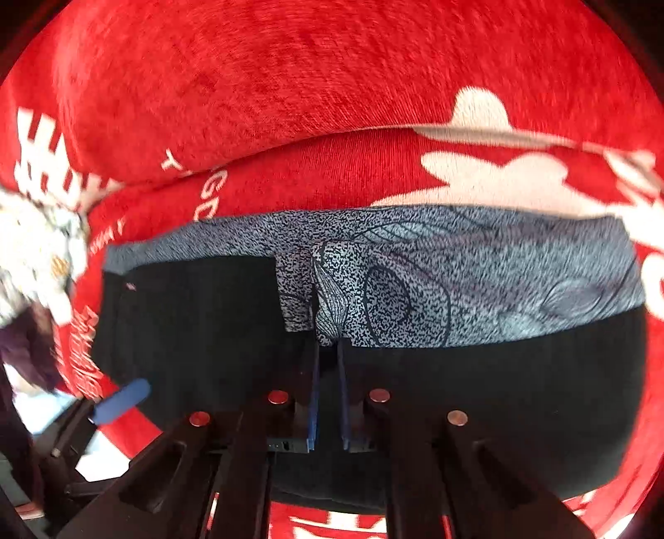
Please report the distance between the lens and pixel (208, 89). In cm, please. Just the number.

10.1

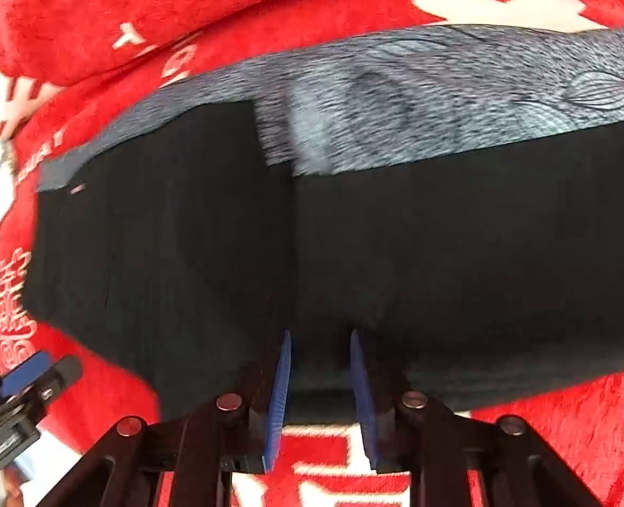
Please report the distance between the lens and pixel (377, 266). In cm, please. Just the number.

14.9

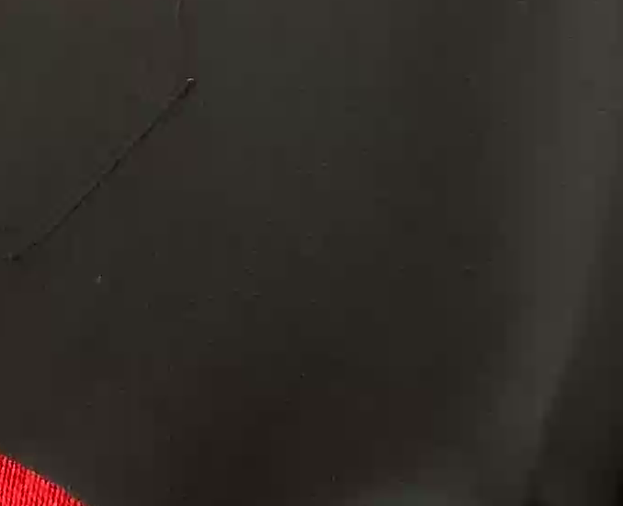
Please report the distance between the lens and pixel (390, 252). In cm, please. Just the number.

11.6

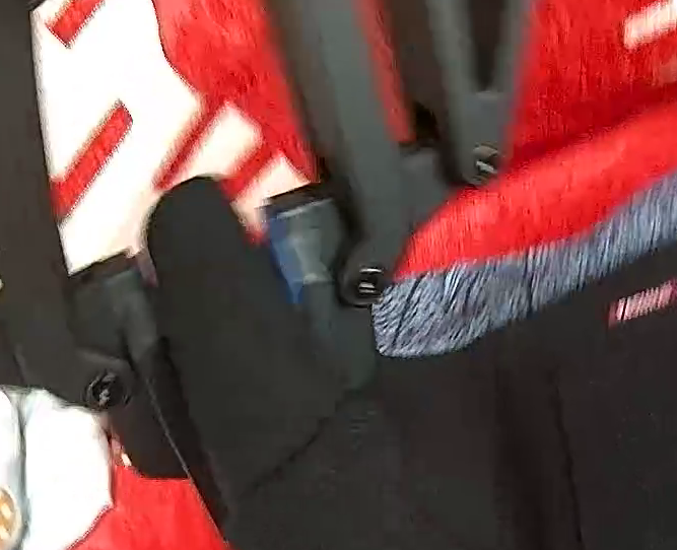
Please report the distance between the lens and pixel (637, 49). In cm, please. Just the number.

22.5

